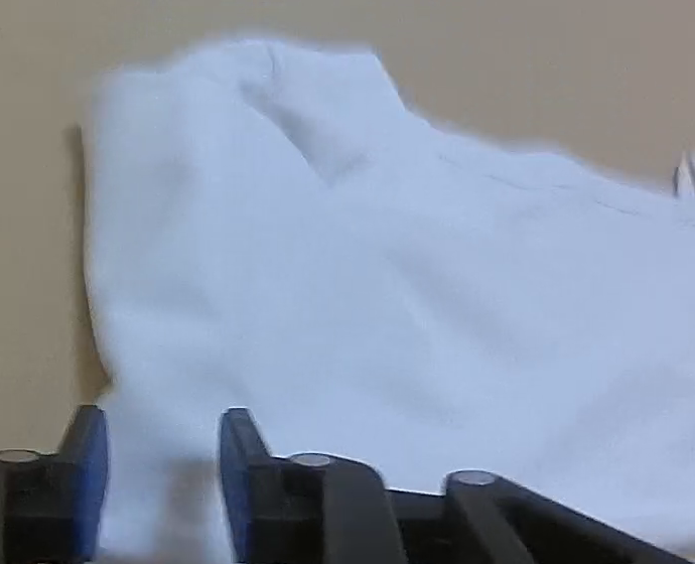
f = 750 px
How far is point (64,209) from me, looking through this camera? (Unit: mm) 247mm
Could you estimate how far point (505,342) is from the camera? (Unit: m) 0.278m
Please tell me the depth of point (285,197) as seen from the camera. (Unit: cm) 25.9cm
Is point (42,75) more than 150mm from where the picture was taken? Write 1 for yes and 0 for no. 1
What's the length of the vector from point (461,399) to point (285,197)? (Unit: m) 0.091m
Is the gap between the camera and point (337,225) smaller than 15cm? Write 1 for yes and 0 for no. 0
